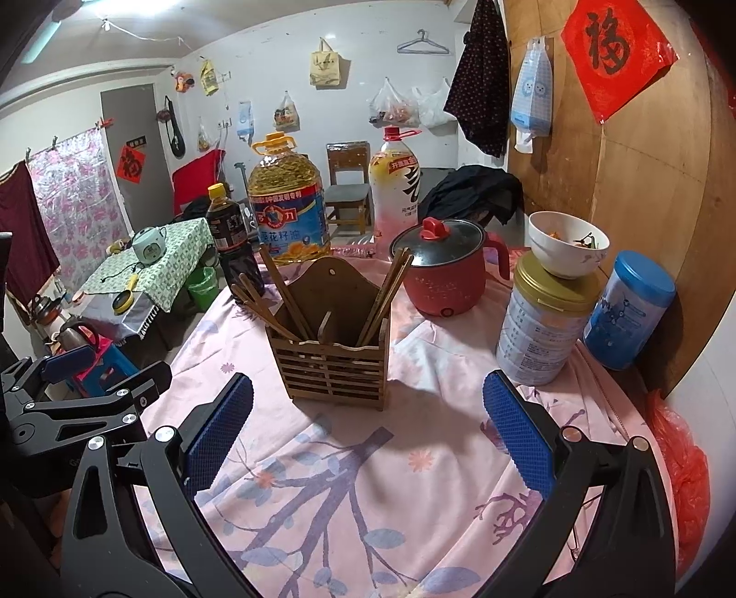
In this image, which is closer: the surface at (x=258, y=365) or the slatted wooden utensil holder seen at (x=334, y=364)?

The slatted wooden utensil holder seen at (x=334, y=364) is in front.

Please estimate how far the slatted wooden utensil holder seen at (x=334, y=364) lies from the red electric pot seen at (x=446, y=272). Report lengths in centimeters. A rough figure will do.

The distance is about 22 centimeters.

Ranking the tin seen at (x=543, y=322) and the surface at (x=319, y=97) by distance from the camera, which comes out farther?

The surface at (x=319, y=97), I'd say.

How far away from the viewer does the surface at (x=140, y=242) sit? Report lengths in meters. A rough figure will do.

Roughly 1.26 meters.

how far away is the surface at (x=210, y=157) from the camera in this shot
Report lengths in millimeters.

The depth is 2252 millimeters.

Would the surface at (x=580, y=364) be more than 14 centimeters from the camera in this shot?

yes

